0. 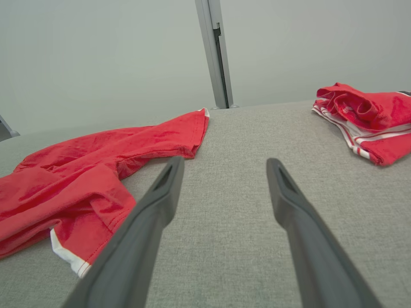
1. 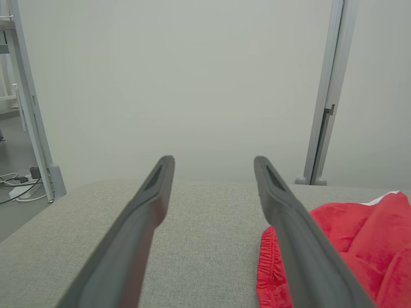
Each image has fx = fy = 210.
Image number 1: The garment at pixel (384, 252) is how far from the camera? The garment at pixel (384, 252) sits about 24.1 centimeters away.
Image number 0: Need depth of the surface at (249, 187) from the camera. Estimated at 23.9 centimeters.
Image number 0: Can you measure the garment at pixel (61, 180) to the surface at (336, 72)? About 72.2 centimeters.
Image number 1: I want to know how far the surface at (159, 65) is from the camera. Close to 68.5 centimeters.
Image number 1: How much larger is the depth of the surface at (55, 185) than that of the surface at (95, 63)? Around 23.2 centimeters, I think.
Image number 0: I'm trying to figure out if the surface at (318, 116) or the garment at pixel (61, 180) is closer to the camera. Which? The garment at pixel (61, 180), it seems.
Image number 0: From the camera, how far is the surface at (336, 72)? It's 60.0 centimeters away.
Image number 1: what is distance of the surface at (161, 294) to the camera Estimated at 23.6 centimeters.
